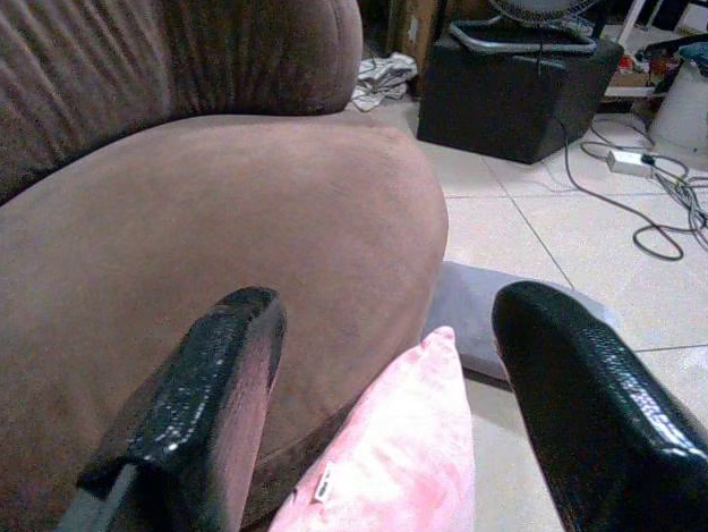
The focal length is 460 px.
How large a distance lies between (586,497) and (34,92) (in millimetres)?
732

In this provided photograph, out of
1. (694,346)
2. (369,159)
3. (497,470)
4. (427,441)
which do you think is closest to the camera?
(427,441)

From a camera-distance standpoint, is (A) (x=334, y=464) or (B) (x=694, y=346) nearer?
(A) (x=334, y=464)

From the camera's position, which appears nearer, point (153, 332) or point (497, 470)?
point (153, 332)

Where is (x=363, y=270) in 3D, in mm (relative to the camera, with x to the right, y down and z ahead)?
(10, 6, 523)

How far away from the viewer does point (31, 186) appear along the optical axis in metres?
0.63

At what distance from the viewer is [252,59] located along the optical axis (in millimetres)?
764

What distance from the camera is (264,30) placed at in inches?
29.15

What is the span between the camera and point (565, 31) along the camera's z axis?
135.7 cm

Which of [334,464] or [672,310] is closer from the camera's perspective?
[334,464]

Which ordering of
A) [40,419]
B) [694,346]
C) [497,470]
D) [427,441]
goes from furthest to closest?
[694,346] → [497,470] → [427,441] → [40,419]

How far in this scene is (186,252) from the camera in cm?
49.8

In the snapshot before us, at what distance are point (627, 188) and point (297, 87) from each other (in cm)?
107.1

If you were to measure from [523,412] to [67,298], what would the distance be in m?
0.48

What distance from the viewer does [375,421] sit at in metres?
0.45

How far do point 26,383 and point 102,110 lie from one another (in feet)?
1.43

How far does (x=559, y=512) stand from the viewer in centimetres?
7.8

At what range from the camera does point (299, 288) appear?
48.2 cm

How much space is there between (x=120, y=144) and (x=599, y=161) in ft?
4.52

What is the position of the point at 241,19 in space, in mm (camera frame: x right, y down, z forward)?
(-177, -387, 729)

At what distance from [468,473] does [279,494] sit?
198 mm

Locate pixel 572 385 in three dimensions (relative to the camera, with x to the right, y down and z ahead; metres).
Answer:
(0.034, 0.019, 0.072)

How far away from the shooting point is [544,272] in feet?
3.60
